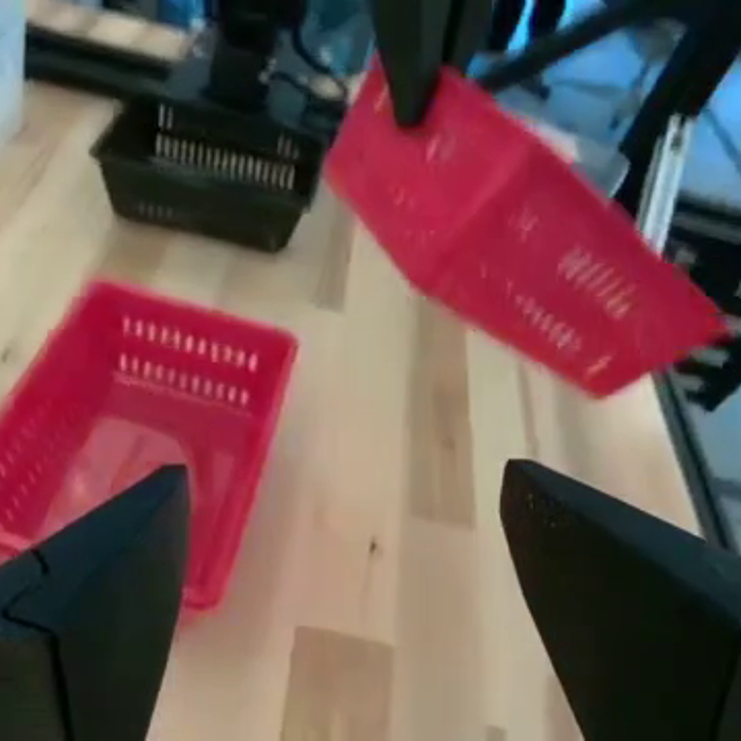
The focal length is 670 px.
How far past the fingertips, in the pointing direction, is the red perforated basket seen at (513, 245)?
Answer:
approx. 11.3 centimeters
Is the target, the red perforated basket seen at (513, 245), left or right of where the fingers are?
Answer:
right
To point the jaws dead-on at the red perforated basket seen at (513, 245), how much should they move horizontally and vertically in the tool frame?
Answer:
right: 6.1 centimeters; up: 2.3 centimeters
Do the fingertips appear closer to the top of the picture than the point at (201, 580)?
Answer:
yes
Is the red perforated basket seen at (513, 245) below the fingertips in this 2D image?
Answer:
no
